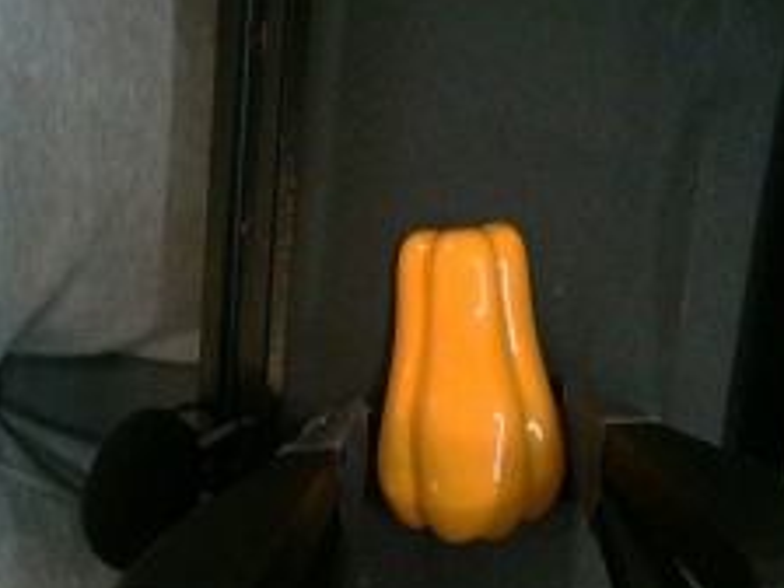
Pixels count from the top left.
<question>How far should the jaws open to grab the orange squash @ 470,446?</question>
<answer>approx. 4.0 cm</answer>
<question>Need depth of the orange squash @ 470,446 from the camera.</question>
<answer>approx. 13.4 cm</answer>
